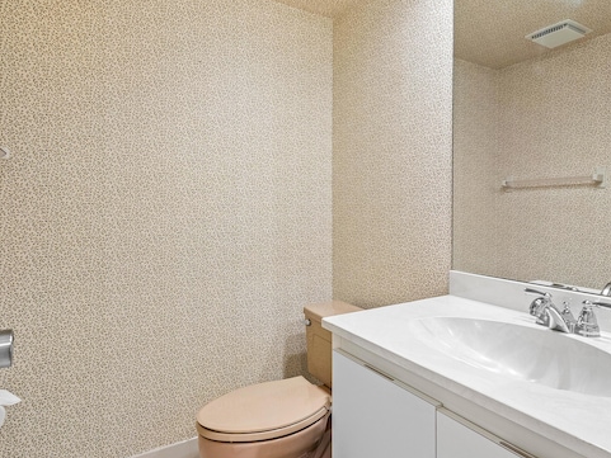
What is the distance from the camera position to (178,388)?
1.79 meters

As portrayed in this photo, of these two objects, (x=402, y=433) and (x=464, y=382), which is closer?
(x=464, y=382)

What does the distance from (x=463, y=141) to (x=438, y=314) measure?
2.24 feet

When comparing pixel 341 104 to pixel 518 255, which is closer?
pixel 518 255

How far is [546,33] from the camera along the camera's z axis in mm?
1138

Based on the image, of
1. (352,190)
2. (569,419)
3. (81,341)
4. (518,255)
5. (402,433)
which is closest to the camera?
(569,419)

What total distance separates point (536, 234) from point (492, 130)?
0.42 m

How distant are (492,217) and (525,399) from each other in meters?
0.83

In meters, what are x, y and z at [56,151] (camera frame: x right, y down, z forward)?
(-0.99, -0.31, 1.57)

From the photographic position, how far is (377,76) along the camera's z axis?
69.8 inches

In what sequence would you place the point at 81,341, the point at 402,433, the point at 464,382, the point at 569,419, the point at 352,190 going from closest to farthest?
the point at 569,419 → the point at 464,382 → the point at 402,433 → the point at 81,341 → the point at 352,190

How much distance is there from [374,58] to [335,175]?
2.07 feet

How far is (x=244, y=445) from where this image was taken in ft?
4.23

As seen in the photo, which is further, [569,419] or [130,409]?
[130,409]

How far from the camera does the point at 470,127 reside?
1.40m

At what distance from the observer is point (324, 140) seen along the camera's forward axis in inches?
83.1

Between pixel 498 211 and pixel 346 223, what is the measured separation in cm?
84

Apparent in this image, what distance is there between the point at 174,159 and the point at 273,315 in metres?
0.91

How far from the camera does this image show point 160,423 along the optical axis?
69.5 inches

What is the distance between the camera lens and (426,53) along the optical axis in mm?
1525

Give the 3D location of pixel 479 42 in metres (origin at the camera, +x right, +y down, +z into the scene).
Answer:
(0.66, -0.71, 1.36)

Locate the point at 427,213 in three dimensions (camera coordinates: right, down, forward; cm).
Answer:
(51, -6, 153)

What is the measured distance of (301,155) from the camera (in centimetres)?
205
